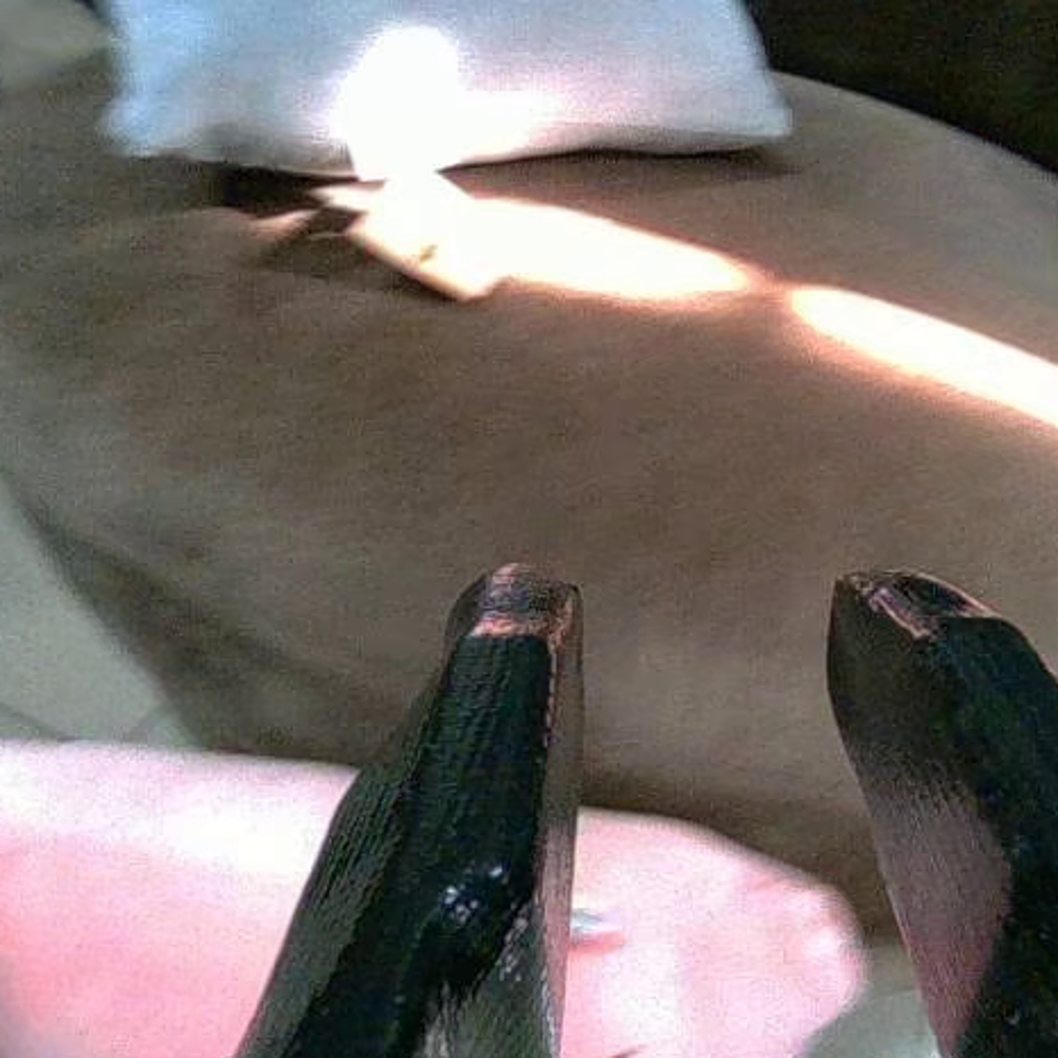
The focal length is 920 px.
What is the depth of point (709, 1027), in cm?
22.1
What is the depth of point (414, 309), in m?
0.34
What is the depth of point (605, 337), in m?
0.33
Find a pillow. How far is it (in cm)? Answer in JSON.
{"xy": [373, 89], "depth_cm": 32.4}
